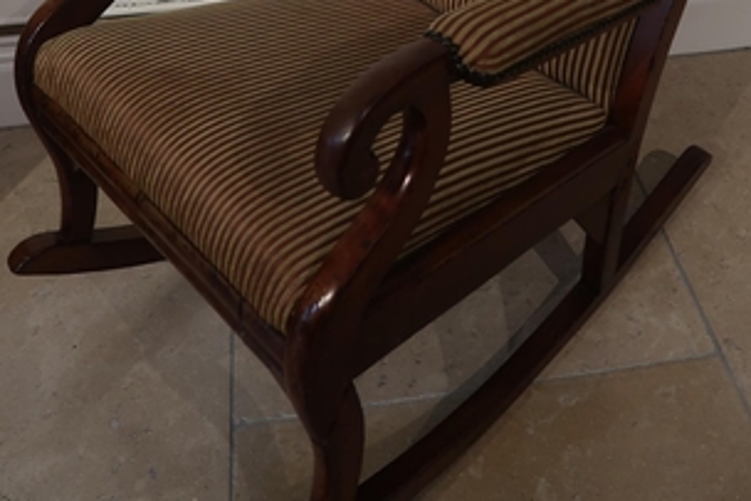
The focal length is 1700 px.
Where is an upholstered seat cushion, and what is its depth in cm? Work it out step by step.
Location: (272, 112)
Edge pixels: (40, 87), (599, 127)
Apparent size = sqrt((599 - 40)^2 + (127 - 87)^2) = 560 px
Real size: about 54.0 cm
Distance = focal length * real size / apparent size = 1700 * 54.0 / 560 = 163.9 cm
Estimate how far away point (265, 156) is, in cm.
156.8
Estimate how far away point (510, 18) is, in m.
1.449
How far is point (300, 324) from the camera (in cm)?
144.0
